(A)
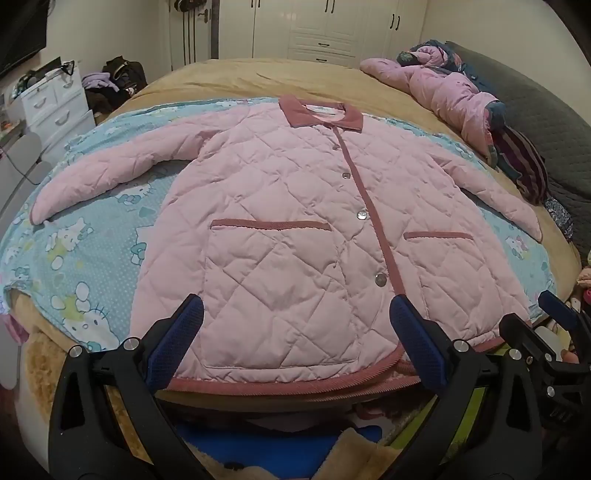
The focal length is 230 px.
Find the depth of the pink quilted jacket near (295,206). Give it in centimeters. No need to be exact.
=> 30 cm
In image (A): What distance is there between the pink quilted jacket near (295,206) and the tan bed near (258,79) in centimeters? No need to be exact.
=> 87 cm
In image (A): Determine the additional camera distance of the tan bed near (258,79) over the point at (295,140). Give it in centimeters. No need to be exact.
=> 40 cm
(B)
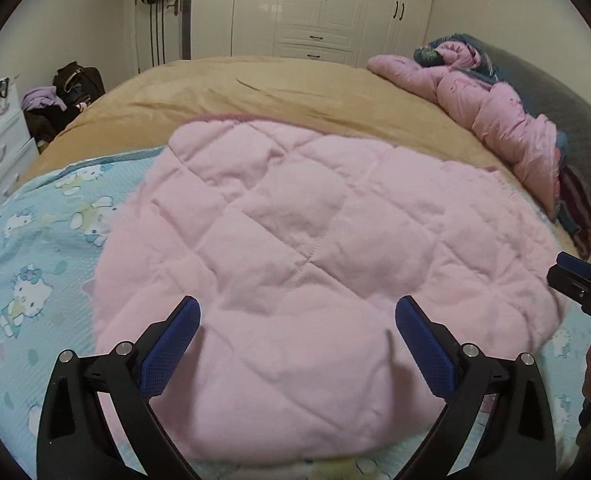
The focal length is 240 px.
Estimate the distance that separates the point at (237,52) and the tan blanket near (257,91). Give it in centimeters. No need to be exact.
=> 179 cm
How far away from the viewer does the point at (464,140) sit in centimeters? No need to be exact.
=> 63 cm
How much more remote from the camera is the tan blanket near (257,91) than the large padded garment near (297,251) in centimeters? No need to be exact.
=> 43 cm
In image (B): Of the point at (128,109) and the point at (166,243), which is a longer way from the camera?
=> the point at (128,109)
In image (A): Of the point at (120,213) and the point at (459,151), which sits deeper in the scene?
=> the point at (459,151)
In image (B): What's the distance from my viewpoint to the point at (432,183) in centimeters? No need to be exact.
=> 20 cm
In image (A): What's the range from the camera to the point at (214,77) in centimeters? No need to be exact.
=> 86 cm
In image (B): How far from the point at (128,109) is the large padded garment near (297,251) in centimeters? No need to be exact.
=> 67 cm
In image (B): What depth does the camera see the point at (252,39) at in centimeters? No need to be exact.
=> 161 cm
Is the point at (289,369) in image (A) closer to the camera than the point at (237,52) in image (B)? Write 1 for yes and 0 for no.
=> 1
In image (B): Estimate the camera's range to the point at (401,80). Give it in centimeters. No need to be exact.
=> 99 cm
